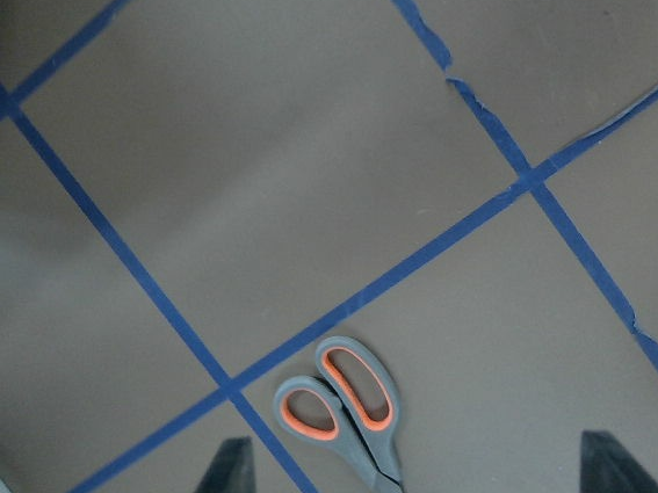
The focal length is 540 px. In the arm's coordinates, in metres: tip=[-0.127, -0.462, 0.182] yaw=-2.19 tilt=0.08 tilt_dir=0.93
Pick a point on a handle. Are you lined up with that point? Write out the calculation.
Handle: pixel (377, 432)
Where the gripper would land: (417, 314)
Offset right in the image ≈ -0.027 m
Offset up in the image ≈ -0.076 m
Image right, in the arm's axes = (cos(yaw), sin(yaw)) = (cos(-2.19), sin(-2.19)) = (-0.580, -0.814)
Image up, in the arm's axes = (-sin(yaw), cos(yaw)) = (0.814, -0.580)
Move = offset right · image right + offset up · image up = -0.027 · (-0.580, -0.814) + (-0.076) · (0.814, -0.580) = (-0.046, 0.066) m
Target = tip + move = (-0.127, -0.462) + (-0.046, 0.066) = (-0.173, -0.396) m
Length of the move = √((-0.046)² + 0.066²) = 0.080 m
Lined up (within 0.02 m)? 0.080 ≥ 0.02, so no
